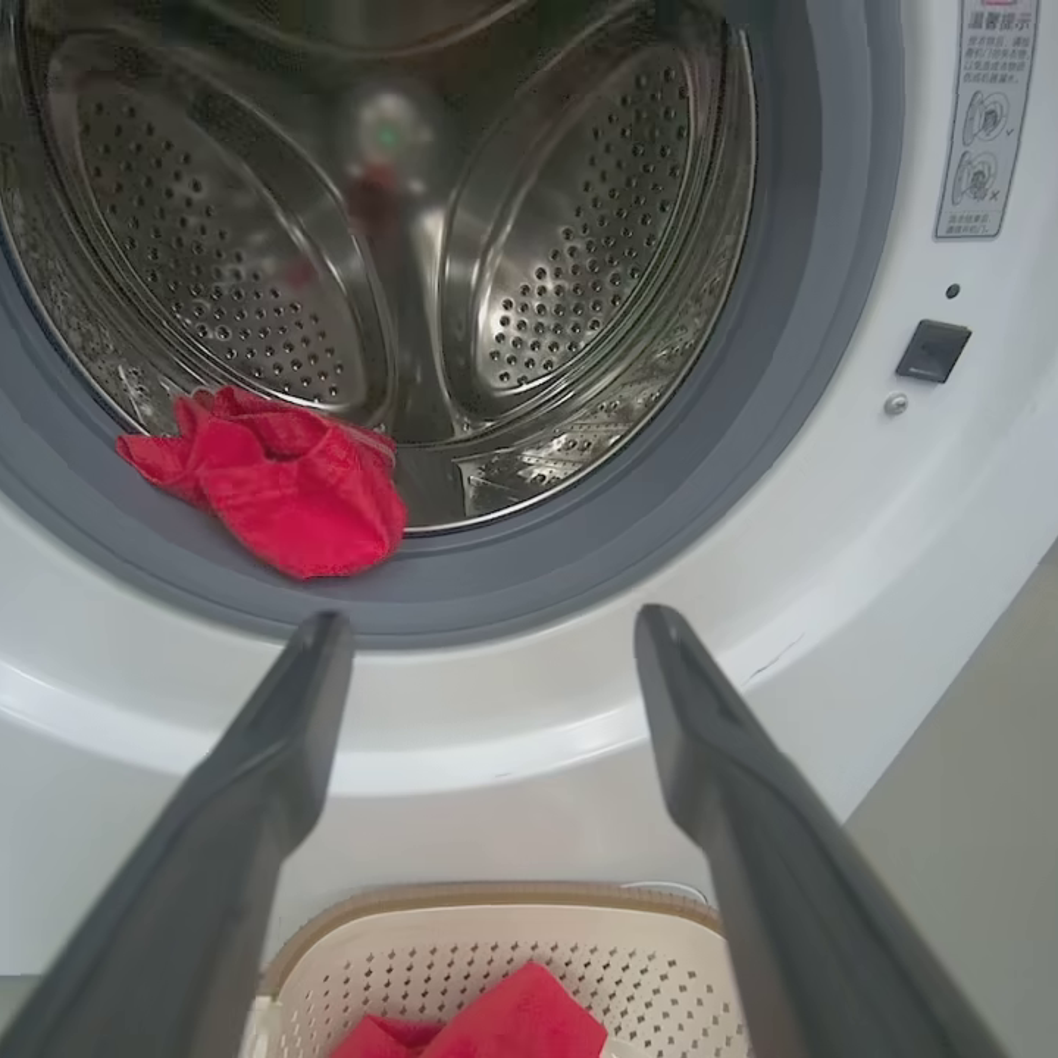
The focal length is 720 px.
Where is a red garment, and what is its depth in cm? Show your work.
Location: (272, 465)
Endpoints: (137, 435), (403, 529)
Size in pixels = √((403 − 137)² + (529 − 435)²) = 282 px
Real size ≈ 12.9 cm
Distance from the camera = focal length × real size ÷ size in pixels = 720 × 12.9 ÷ 282 = 32.9 cm
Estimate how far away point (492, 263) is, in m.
0.559
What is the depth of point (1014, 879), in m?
0.667
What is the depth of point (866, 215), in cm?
23.7
